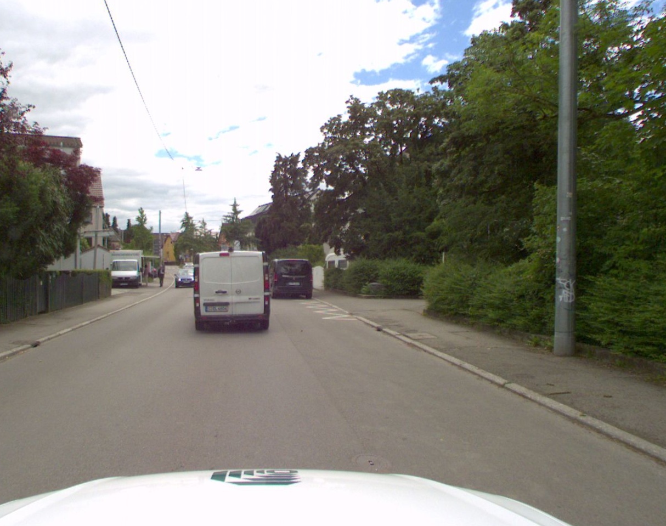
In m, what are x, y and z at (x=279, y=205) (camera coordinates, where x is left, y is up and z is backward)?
(6.45, 6.40, -60.28)

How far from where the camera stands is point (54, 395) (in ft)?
19.7

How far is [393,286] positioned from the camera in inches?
959

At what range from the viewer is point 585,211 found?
1024 cm

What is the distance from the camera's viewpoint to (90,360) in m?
8.42

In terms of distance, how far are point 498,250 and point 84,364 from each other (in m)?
12.3

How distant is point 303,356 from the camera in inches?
363

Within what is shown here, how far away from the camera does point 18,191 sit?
12.4 meters

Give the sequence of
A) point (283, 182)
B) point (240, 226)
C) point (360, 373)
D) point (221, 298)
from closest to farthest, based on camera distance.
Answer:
point (360, 373) → point (221, 298) → point (240, 226) → point (283, 182)

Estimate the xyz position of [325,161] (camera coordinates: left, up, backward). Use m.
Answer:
(0.63, 5.21, -28.00)

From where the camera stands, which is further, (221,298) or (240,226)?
(240,226)

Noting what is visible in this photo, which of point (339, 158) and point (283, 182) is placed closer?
point (339, 158)

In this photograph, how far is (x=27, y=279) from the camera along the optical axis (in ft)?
54.3

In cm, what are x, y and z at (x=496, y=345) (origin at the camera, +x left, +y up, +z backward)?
(-297, -155, -1070)

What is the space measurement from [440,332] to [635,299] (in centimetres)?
471

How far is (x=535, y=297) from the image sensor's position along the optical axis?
11.2 meters

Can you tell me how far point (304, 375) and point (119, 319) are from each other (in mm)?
10235

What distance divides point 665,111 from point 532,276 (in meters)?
3.38

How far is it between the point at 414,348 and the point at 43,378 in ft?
22.3

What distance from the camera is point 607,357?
354 inches

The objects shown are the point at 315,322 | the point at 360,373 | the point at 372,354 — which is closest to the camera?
the point at 360,373

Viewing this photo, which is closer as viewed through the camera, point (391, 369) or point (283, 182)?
point (391, 369)

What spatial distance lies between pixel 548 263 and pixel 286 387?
5.90 metres
